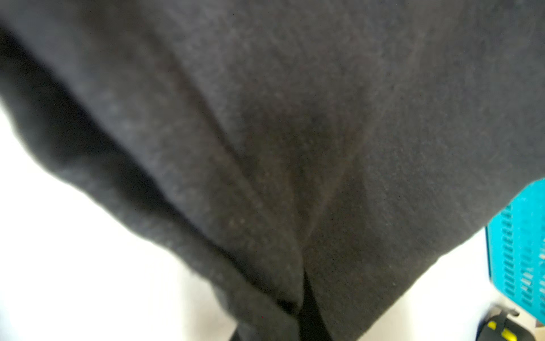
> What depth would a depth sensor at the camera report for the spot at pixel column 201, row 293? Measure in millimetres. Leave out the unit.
90
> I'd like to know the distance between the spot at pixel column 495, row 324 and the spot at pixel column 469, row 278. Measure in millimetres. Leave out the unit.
69
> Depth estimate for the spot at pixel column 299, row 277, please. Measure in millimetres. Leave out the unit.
79
